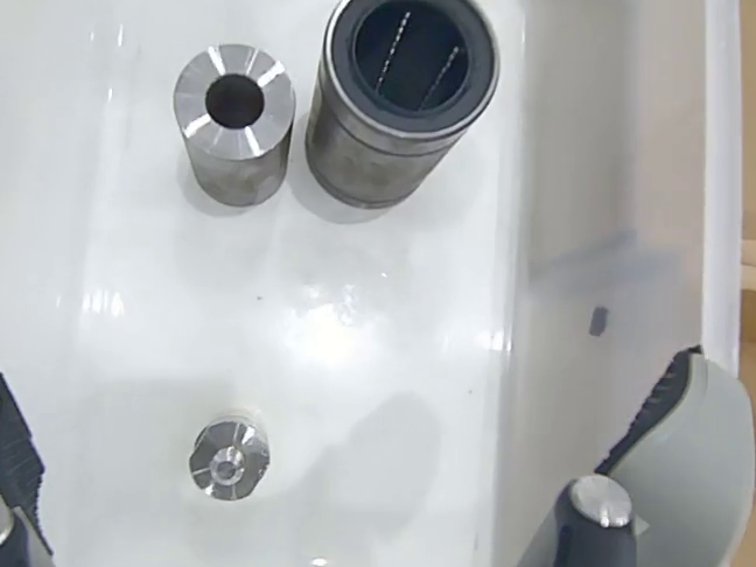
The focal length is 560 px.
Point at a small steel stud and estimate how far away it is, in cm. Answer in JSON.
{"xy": [226, 456], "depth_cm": 16.6}
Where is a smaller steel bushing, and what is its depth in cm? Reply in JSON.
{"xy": [237, 123], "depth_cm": 18.1}
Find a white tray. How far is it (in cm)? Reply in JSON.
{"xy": [709, 93], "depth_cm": 13.7}
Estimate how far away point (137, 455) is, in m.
0.213
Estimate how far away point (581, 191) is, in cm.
19.2
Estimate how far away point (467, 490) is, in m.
0.223
